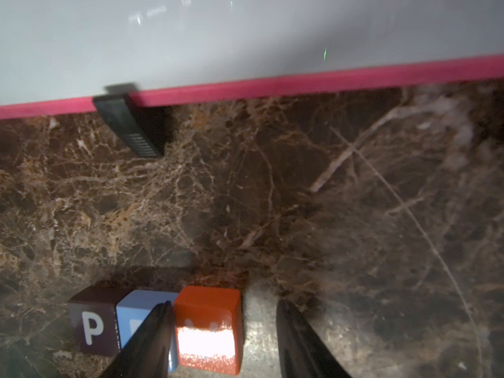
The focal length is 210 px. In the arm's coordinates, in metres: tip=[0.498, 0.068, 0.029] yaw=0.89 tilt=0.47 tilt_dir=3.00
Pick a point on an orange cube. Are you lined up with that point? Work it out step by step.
Orange cube: at (209, 327)
Spot straight below the gripper: (222, 314)
Offset right in the picture ≈ -0.005 m
Offset up in the picture ≈ -0.003 m
Picture right, in the arm's axes = (cos(yaw), sin(yaw)) = (cos(0.89), sin(0.89)) = (0.629, 0.777)
Picture up, in the arm's axes = (-sin(yaw), cos(yaw)) = (-0.777, 0.629)
Move = offset right × picture right + offset up × picture up = -0.005 × (0.629, 0.777) + (-0.003) × (-0.777, 0.629) = (-0.001, -0.006) m
New position = tip + move = (0.498, 0.068) + (-0.001, -0.006) = (0.497, 0.062) m
Distance to move = √((-0.001)² + (-0.006)²) = 0.006 m
Lined up (within 0.02 m)? 0.006 < 0.02, so yes
